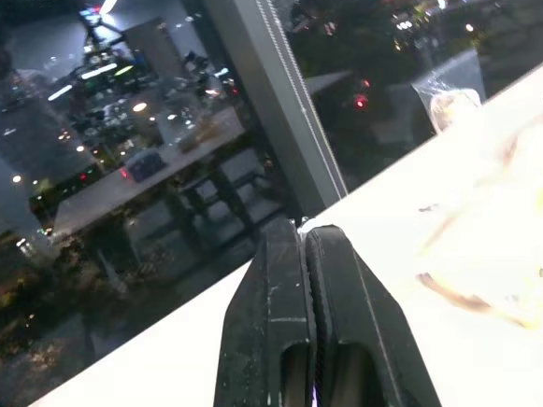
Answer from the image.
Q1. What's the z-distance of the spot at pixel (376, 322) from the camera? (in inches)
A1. 2.5 inches

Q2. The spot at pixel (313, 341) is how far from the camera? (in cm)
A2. 6.1 centimetres

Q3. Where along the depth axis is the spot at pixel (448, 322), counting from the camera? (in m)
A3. 0.257 metres

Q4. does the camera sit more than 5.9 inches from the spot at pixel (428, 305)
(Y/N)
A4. Y

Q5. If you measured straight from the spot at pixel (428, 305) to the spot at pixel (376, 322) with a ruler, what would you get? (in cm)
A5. 23.1 centimetres

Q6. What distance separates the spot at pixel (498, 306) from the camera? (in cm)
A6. 24.0 centimetres

